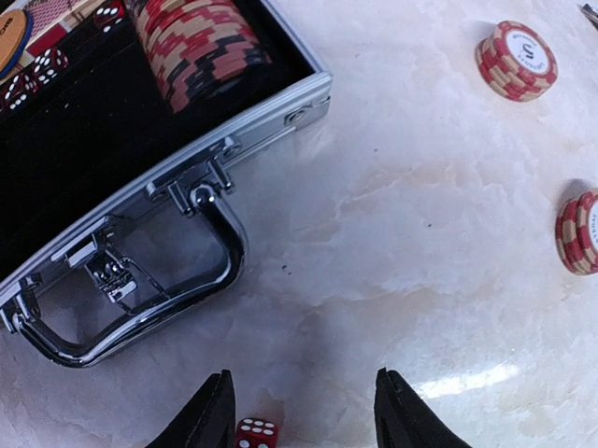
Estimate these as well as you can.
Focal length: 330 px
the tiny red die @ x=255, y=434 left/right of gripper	left
